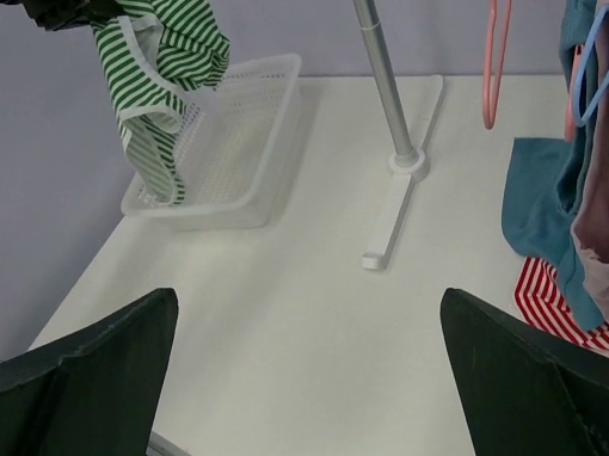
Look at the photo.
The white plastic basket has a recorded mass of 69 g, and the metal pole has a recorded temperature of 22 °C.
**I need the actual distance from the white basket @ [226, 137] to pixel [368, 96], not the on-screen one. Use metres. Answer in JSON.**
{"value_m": 0.293}

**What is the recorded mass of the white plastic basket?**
The recorded mass of the white plastic basket is 69 g.

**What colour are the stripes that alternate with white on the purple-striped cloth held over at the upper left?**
Green

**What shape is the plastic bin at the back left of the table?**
The bin is roughly rectangular with rounded corners.

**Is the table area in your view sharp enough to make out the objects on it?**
Yes, the image is clear enough to make out the objects on the table.

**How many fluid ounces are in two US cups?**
16 fluid ounces

